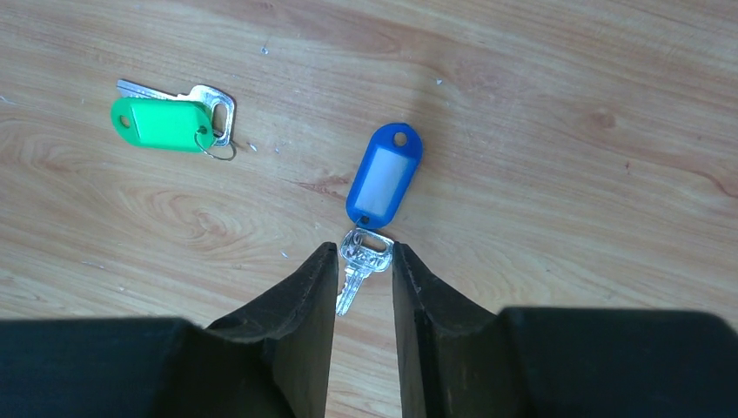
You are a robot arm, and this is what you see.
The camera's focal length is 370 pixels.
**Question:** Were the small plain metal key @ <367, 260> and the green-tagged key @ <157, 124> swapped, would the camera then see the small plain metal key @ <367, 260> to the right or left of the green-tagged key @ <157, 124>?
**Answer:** left

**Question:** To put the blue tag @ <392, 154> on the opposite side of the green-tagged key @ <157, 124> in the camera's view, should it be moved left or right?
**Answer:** left

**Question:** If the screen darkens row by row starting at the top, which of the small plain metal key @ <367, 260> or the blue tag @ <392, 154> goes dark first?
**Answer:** the blue tag

